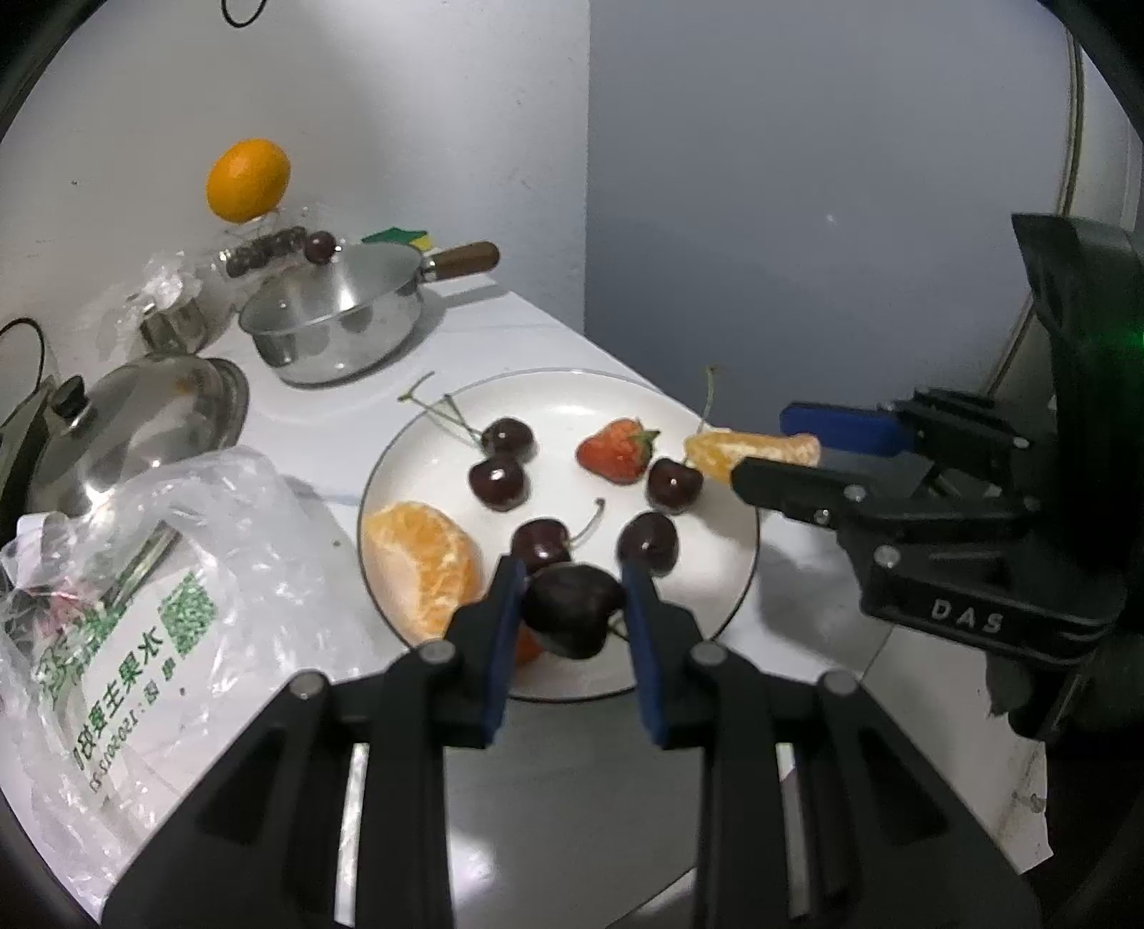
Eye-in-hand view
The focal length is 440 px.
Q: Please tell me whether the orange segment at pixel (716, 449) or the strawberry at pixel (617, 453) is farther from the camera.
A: The strawberry.
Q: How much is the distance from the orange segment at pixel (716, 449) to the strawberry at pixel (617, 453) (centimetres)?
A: 6.7 cm.
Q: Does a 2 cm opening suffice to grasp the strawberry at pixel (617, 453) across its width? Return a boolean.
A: False
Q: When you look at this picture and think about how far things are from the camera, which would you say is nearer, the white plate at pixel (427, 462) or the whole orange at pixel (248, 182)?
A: The white plate.
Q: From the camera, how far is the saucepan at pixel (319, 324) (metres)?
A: 0.259 m.
